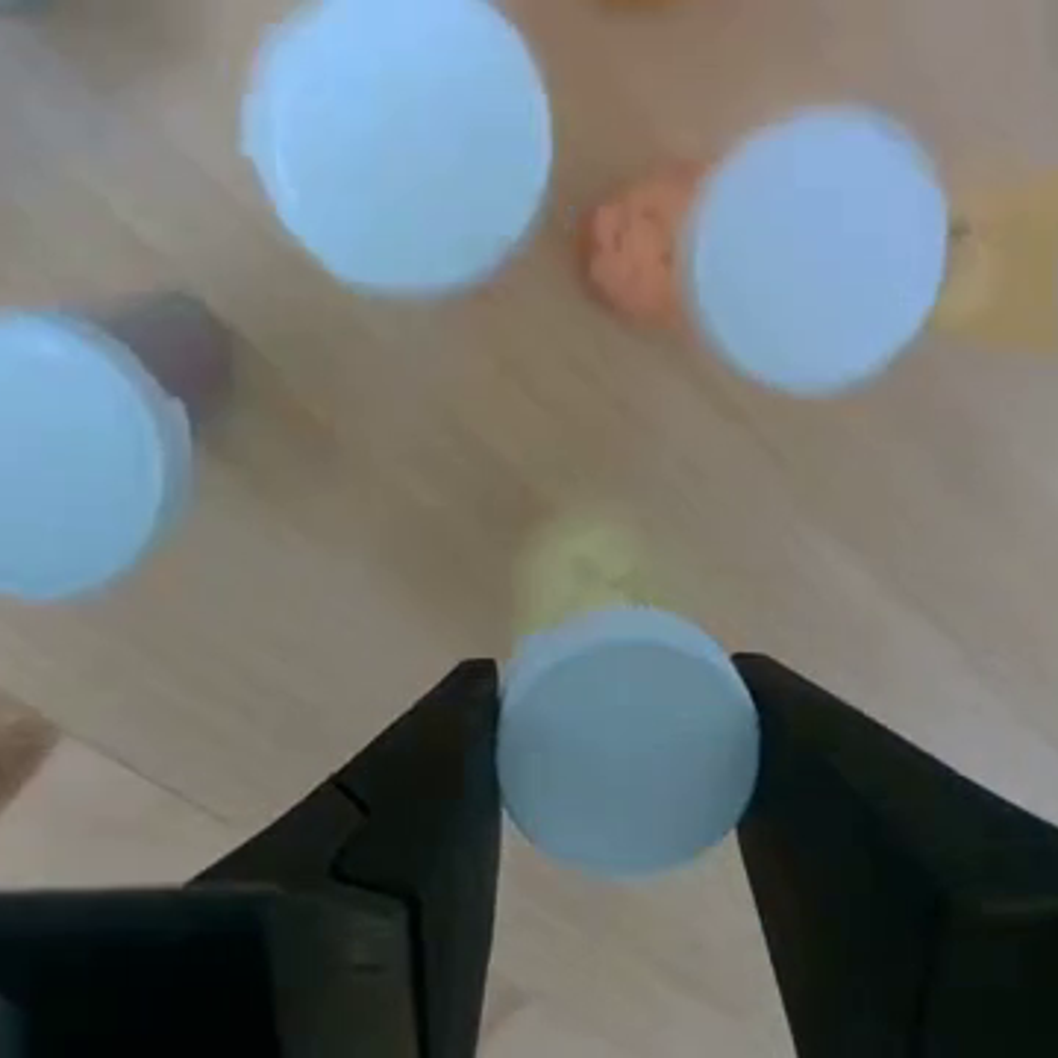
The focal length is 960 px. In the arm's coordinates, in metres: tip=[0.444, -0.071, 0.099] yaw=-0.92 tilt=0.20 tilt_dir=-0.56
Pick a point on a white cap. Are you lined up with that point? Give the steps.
White cap: pixel (621, 733)
Going straight down, the gripper lands at: (607, 704)
Gap right in the picture ~ -0.004 m
Gap up in the picture ~ 0.007 m (measured in the arm's xy plane; from this camera angle, the point appears below the landing spot)
Picture right, in the arm's axes = (cos(yaw), sin(yaw)) = (cos(-0.92), sin(-0.92)) = (0.606, -0.796)
Picture up, in the arm's axes = (-sin(yaw), cos(yaw)) = (0.796, 0.606)
Move = gap right * picture right + gap up * picture up = -0.004 * (0.606, -0.796) + 0.007 * (0.796, 0.606) = (0.003, 0.007) m
Target = tip + move = (0.444, -0.071) + (0.003, 0.007) = (0.447, -0.064) m
Length of the move = sqrt(0.003**2 + 0.007**2) = 0.008 m
Lined up (within 0.02 m)? 0.008 < 0.02, so yes
